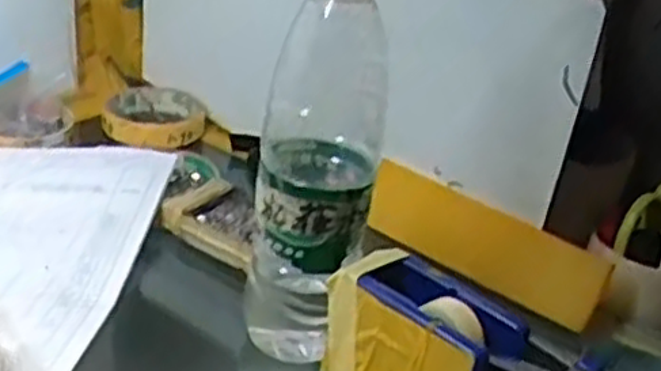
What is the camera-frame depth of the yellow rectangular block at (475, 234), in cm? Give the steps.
Edges: (374, 189), (600, 302)
Physical size across the view ~ 17.5 cm
Apparent size = sqrt((600 - 374)**2 + (302 - 189)**2) = 253 px
Focal length ~ 890 px
Depth = focal length * physical size / apparent size = 890 * 17.5 / 253 = 61.6 cm
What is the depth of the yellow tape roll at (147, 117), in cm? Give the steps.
Edges: (103, 110), (206, 125)
Physical size across the view ~ 9.0 cm
Apparent size = sqrt((206 - 103)**2 + (125 - 110)**2) = 104 px
Depth = focal length * physical size / apparent size = 890 * 9.0 / 104 = 77.0 cm
